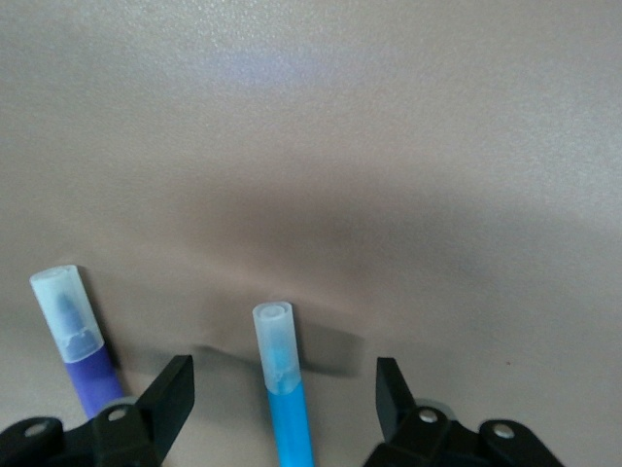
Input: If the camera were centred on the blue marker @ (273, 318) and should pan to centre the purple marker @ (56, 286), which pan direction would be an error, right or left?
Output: Right
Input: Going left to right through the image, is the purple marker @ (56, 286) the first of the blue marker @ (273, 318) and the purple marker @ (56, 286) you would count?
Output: Yes
